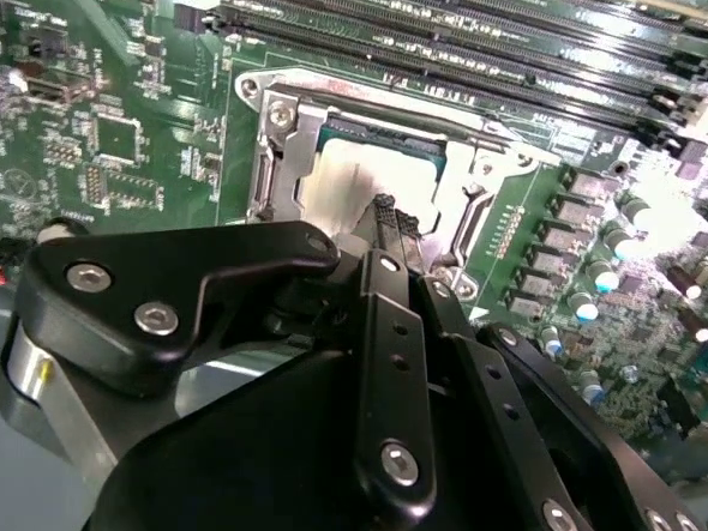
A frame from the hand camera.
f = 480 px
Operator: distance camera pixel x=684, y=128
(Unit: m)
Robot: 0.137 m
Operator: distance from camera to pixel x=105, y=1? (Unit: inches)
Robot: 5.7 in
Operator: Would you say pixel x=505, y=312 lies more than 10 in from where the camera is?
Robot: no
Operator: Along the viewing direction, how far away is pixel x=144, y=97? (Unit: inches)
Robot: 6.3 in
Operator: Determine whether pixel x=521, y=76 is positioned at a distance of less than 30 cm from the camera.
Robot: yes
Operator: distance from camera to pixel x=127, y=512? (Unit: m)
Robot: 0.051 m
